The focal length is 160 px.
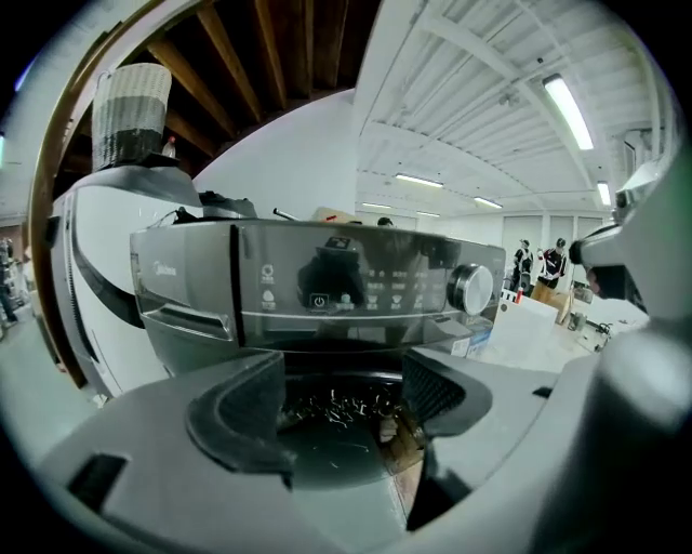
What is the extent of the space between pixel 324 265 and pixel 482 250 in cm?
22.3

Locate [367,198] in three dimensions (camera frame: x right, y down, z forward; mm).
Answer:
(727, -2511, 5046)

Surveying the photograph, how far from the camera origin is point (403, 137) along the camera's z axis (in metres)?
2.223

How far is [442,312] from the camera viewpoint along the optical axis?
0.195 m

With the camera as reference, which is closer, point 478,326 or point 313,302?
point 313,302

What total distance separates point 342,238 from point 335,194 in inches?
64.87

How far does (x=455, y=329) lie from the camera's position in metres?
0.204

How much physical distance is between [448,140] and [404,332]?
3.478 m

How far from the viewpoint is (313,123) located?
1.303 meters

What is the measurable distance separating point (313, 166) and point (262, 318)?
68.45 inches

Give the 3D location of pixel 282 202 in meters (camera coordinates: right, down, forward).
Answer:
(-0.613, -0.715, 1.484)

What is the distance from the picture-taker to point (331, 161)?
58.63 inches

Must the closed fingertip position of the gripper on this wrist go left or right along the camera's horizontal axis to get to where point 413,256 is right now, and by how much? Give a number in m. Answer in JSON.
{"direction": "right", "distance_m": 0.070}

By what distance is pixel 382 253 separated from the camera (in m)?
0.170

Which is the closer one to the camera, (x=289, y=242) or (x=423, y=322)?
(x=289, y=242)

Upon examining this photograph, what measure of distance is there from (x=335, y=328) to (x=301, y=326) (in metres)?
0.038

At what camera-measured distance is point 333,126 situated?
4.485 feet

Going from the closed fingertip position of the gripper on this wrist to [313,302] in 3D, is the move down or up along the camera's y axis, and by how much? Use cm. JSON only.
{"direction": "up", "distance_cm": 2.5}

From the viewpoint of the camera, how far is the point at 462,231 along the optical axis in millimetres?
5666

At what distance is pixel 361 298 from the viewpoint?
0.574ft

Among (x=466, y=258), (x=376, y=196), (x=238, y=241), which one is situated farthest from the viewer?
(x=376, y=196)

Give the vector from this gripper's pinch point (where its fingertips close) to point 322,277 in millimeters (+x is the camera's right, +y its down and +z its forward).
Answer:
(-31, -51, 55)

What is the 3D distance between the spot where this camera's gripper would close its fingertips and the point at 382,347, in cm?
9.7

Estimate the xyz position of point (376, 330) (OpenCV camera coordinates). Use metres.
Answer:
(0.038, 0.065, 0.185)

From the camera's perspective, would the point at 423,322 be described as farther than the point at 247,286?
Yes

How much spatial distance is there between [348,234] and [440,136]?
131.95 inches

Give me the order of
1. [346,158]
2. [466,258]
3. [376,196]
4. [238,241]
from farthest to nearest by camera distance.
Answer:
[376,196] → [346,158] → [466,258] → [238,241]
